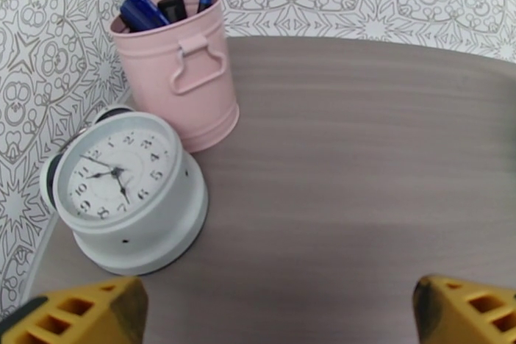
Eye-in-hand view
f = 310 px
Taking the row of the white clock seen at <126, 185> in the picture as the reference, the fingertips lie below it.
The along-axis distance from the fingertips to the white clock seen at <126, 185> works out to 9 centimetres.
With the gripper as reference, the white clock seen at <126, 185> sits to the left.
